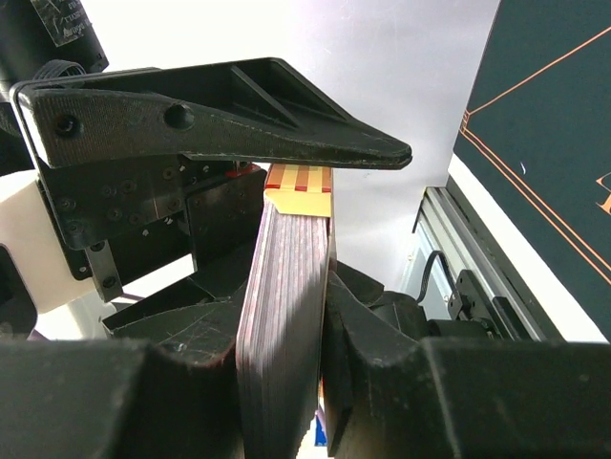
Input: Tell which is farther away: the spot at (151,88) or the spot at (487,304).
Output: The spot at (487,304) is the more distant one.
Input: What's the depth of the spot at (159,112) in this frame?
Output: Estimated at 4.5 in.
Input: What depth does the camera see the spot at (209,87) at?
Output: Estimated at 5.5 in.
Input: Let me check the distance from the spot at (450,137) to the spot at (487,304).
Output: Looks like 10.8 in.
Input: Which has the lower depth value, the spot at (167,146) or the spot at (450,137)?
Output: Going with the spot at (167,146).
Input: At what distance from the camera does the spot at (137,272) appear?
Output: It's 6.8 in away.
